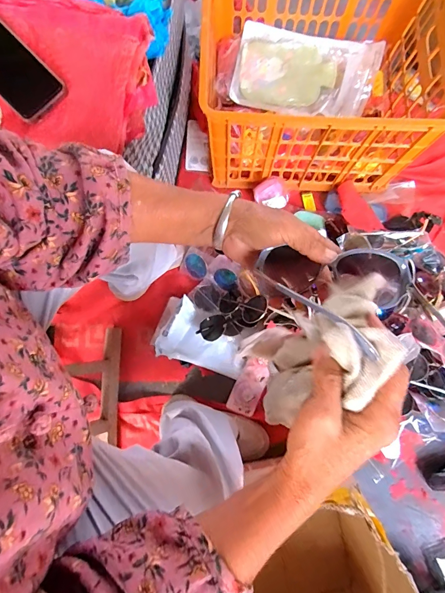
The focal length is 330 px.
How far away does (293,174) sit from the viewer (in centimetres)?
79.0

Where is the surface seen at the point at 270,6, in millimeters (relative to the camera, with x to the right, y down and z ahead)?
(114, -681, 723)

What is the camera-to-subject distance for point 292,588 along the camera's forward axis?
0.726 m

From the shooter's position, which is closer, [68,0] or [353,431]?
[353,431]

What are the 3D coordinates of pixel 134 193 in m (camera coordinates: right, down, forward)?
(-0.079, -0.095, 0.299)

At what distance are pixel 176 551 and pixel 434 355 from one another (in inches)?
26.59

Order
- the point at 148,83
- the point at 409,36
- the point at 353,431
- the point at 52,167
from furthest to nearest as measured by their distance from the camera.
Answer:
the point at 409,36 → the point at 148,83 → the point at 52,167 → the point at 353,431

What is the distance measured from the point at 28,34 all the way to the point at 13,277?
14.97 inches

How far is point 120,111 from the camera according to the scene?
17.41 inches

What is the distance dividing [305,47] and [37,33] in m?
0.609

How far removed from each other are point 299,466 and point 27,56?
23.70 inches

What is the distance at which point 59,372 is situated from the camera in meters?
0.302

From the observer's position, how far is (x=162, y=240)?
12.99 inches

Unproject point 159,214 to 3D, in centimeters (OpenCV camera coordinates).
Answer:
(-5.9, -7.8, 31.1)

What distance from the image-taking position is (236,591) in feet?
0.811

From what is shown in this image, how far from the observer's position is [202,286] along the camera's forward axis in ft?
2.498

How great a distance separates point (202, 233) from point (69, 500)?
24.0 centimetres

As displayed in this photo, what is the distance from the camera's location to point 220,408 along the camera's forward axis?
2.450 ft

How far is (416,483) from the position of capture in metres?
0.719

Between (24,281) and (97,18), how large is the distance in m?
0.395

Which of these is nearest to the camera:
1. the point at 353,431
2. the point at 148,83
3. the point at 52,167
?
the point at 353,431

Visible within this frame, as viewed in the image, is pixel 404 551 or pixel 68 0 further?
pixel 404 551

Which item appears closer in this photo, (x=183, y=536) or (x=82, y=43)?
(x=183, y=536)
